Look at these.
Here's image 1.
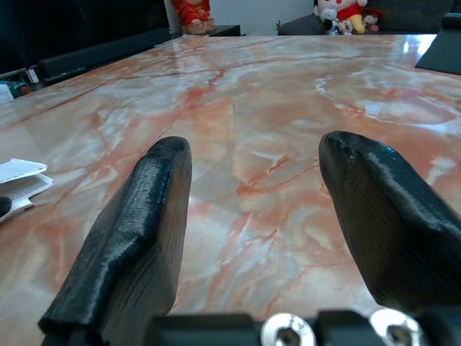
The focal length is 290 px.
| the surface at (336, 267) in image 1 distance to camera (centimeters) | 16.9 |
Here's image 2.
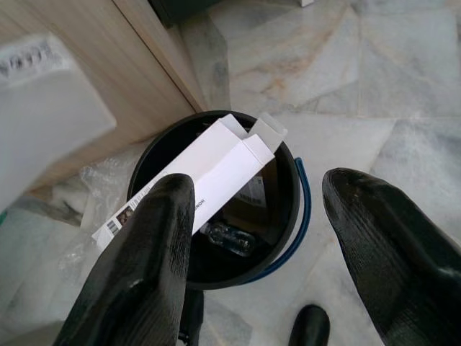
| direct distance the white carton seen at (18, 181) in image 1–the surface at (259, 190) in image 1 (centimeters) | 23.2 |
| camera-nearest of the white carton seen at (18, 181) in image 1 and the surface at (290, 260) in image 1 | surface at (290, 260) in image 1 |
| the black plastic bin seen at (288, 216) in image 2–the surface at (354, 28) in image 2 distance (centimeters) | 62.8 |
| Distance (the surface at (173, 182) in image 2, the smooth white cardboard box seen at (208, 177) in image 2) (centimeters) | 37.5 |
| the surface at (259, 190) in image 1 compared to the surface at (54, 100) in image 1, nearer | surface at (259, 190) in image 1 |
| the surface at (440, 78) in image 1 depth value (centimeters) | 38.3 |
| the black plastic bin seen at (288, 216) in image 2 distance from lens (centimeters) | 46.0 |
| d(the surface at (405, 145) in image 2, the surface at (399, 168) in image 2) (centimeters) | 5.9 |
